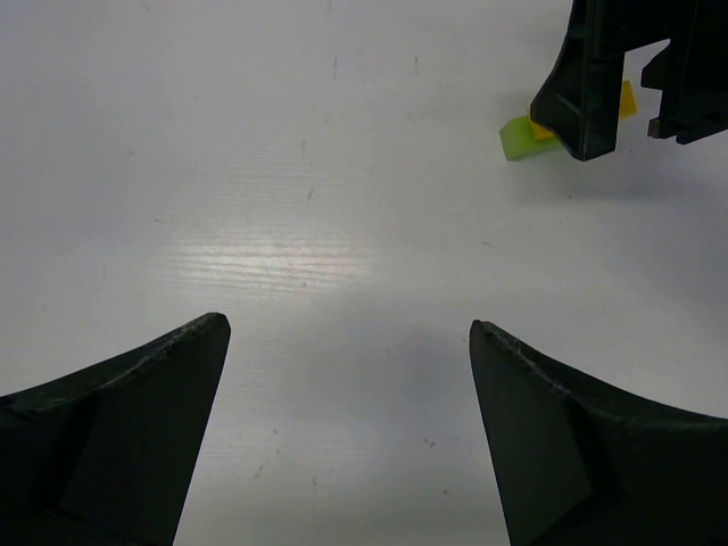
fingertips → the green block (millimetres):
249
